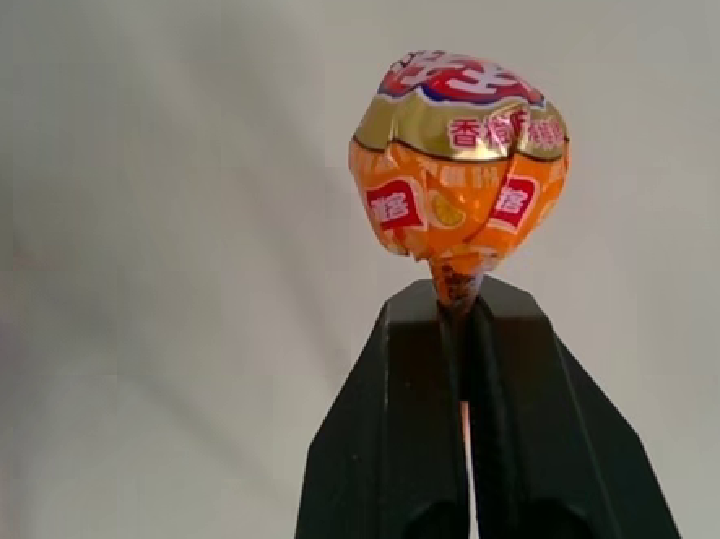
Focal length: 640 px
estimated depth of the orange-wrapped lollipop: 7.9 cm
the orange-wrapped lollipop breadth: 2.8 cm
